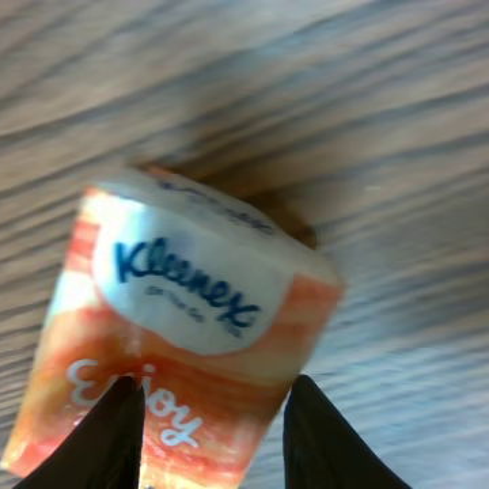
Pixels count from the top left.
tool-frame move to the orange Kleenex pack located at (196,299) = Left: 0.0 inches / up: 1.1 inches / back: 0.0 inches
